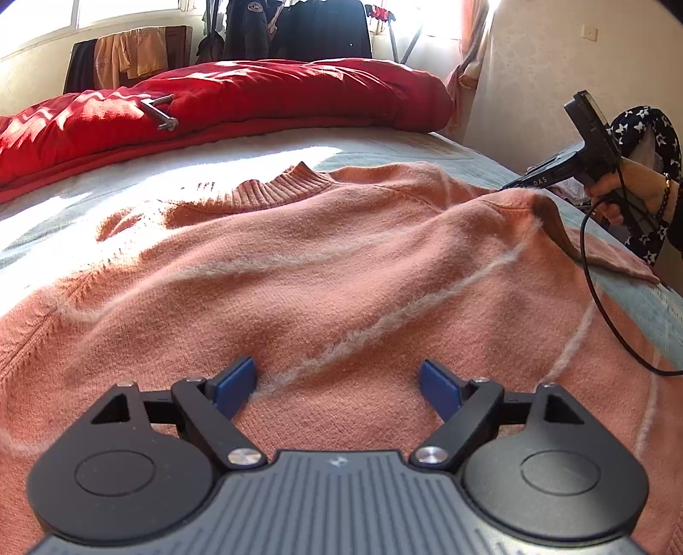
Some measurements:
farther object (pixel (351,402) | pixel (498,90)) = pixel (498,90)
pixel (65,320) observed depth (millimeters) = 141
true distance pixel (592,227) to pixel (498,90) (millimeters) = 1443
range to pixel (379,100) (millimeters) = 640
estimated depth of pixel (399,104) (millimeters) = 677
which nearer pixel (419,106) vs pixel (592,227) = pixel (592,227)
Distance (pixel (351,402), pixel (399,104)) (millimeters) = 751
